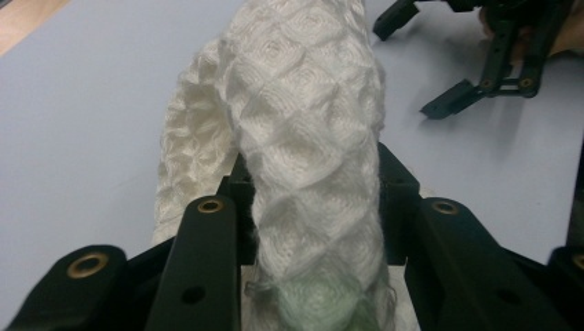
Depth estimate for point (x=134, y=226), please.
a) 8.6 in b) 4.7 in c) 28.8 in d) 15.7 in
a
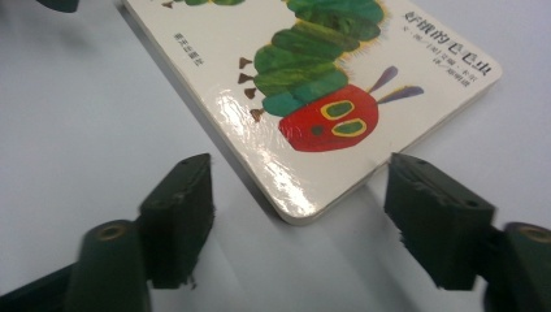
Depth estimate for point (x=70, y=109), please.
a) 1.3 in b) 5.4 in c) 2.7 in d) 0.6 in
b
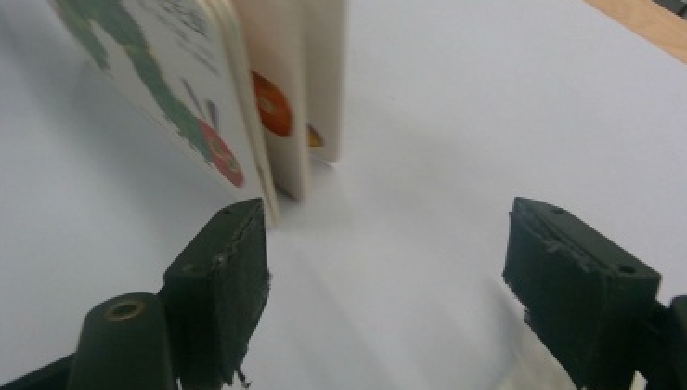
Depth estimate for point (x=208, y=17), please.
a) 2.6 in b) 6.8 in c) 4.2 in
c
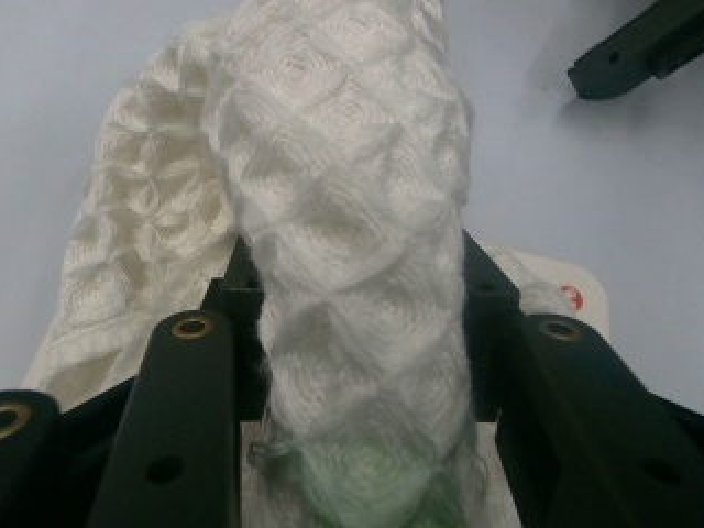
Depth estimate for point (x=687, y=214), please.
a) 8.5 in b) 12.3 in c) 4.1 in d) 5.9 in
d
